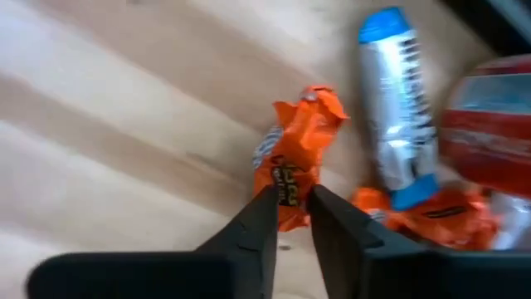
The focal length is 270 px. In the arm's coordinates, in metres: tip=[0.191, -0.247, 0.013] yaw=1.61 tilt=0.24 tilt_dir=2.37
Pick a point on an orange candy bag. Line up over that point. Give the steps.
Orange candy bag: at (288, 154)
Where the gripper would land: (296, 195)
Gap right in the image ≈ -0.005 m
Gap up in the image ≈ 0.019 m
Image right, in the arm's axes = (cos(yaw), sin(yaw)) = (cos(1.61), sin(1.61)) = (-0.039, 0.999)
Image up, in the arm's axes = (-sin(yaw), cos(yaw)) = (-0.999, -0.039)
Move = gap right * image right + gap up * image up = -0.005 * (-0.039, 0.999) + 0.019 * (-0.999, -0.039) = (-0.019, -0.006) m
Target = tip + move = (0.191, -0.247) + (-0.019, -0.006) = (0.172, -0.253) m
Length of the move = sqrt((-0.019)^2 + (-0.006)^2) = 0.01992 m
Already lined up (within 0.02 m)? 0.01992 < 0.02, so yes
